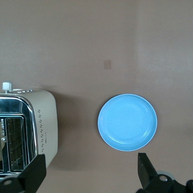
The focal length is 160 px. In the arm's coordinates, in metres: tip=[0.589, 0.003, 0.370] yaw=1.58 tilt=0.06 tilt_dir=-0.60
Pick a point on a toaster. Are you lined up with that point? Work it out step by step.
Toaster: at (41, 121)
Going straight down, the gripper lands at: (103, 101)
Error right in the picture ≈ -0.159 m
Error up in the picture ≈ -0.029 m
Picture right, in the arm's axes = (cos(yaw), sin(yaw)) = (cos(1.58), sin(1.58)) = (-0.009, 1.000)
Picture up, in the arm's axes = (-sin(yaw), cos(yaw)) = (-1.000, -0.009)
Move = error right × picture right + error up × picture up = -0.159 × (-0.009, 1.000) + (-0.029) × (-1.000, -0.009) = (0.030, -0.159) m
Target = tip + move = (0.589, 0.003) + (0.030, -0.159) = (0.619, -0.156) m
Length of the move = √(0.030² + (-0.159)²) = 0.162 m
Lined up (within 0.02 m)? 0.162 ≥ 0.02, so no
